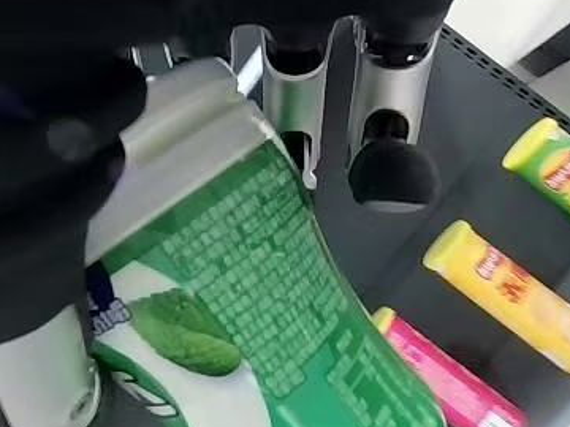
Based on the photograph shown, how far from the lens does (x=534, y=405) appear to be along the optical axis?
589mm

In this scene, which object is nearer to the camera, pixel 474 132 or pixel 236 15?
pixel 236 15

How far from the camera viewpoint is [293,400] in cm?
10.3

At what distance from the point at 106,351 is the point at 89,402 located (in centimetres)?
1.0

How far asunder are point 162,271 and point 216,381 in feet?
0.085

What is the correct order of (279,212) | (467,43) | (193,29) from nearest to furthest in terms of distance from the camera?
(193,29)
(279,212)
(467,43)

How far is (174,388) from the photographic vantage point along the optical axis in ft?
0.332

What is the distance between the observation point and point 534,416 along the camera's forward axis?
576 millimetres

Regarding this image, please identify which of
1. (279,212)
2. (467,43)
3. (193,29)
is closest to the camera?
(193,29)

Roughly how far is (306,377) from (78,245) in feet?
0.188

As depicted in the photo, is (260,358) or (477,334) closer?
(260,358)

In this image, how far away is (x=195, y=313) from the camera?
10.1 centimetres

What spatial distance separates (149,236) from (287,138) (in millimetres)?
78

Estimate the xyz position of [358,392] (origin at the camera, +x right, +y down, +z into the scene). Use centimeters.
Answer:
(1.6, 3.9, 10.8)

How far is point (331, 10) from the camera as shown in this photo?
8.3cm

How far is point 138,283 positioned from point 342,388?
0.048 m

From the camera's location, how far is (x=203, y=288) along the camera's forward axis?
0.101 m

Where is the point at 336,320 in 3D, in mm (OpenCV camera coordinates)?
(11, 24, 110)

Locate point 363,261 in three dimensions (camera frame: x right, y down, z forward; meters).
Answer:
(0.116, 0.072, 0.751)

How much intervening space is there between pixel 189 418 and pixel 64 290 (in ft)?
0.152

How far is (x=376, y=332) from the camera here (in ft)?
0.404

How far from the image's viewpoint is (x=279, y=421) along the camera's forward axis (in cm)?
10.3

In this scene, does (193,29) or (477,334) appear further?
(477,334)
